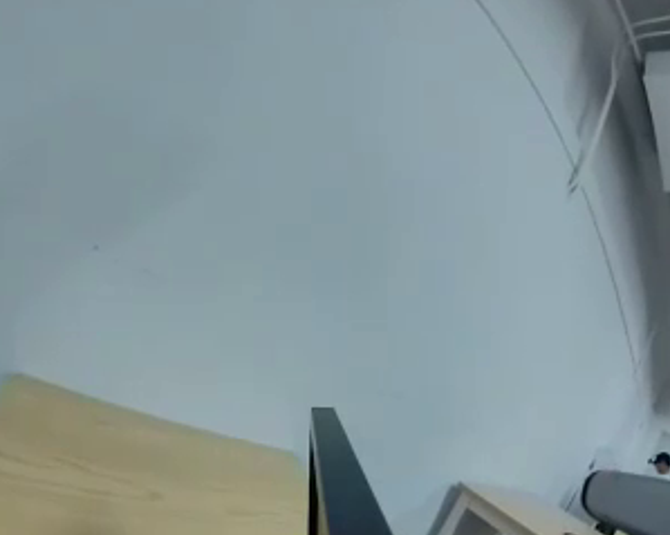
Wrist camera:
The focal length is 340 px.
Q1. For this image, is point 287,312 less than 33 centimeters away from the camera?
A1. No.

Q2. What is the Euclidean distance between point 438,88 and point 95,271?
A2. 87.9 centimeters.

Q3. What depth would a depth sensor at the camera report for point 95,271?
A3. 50.7 centimeters.

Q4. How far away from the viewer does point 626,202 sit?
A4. 173.4 centimeters.

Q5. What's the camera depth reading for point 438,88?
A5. 86.8 centimeters.

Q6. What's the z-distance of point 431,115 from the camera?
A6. 86.2 centimeters.

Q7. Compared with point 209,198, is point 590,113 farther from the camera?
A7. Yes.

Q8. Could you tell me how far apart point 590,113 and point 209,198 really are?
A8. 171.6 centimeters.

